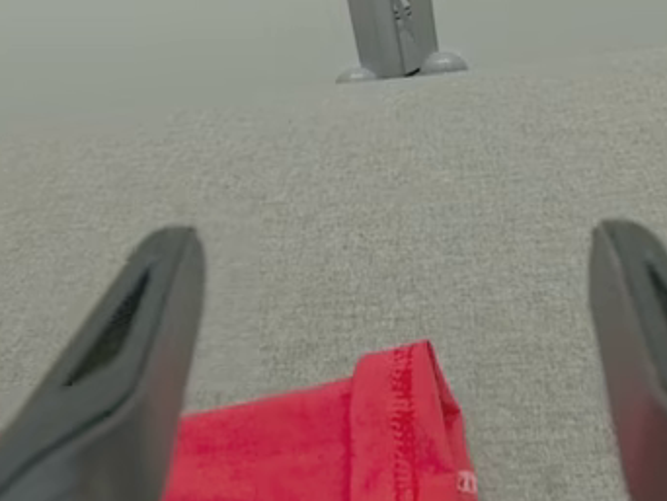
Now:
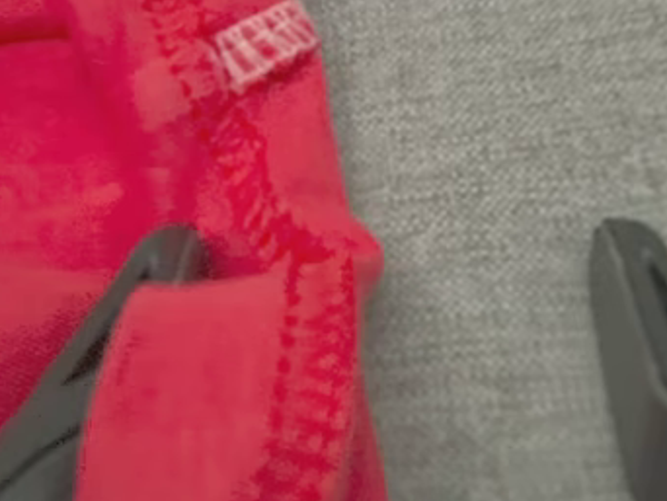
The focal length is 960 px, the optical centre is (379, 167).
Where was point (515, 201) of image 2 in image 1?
out of view
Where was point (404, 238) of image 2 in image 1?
out of view
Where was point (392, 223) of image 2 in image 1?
out of view
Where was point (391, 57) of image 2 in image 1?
out of view
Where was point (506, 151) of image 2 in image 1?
out of view
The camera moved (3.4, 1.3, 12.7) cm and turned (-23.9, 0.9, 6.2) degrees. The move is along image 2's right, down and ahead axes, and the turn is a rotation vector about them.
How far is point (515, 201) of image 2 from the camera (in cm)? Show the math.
Match in image 1: out of view, so can't triangulate
Depth by eye ≈ 10.2 cm
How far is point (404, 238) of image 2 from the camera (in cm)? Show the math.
Match in image 1: out of view, so can't triangulate
Depth by eye ≈ 10.2 cm
